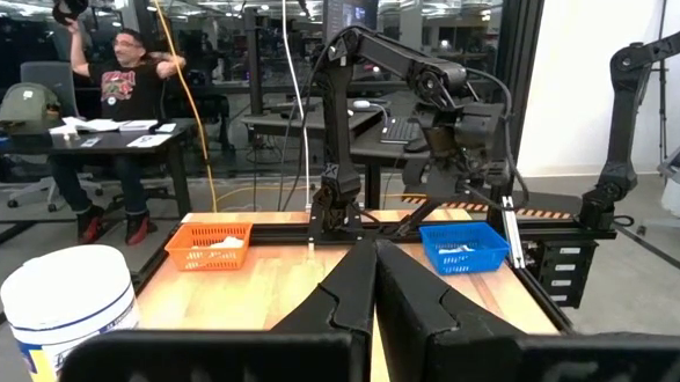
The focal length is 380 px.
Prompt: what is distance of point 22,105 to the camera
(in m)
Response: 2.54 m, roughly.

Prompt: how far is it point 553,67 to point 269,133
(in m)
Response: That's roughly 2.61 m.

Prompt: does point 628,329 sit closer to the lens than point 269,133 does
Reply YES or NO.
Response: NO

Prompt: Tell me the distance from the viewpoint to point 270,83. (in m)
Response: It's roughly 2.84 m from the lens.

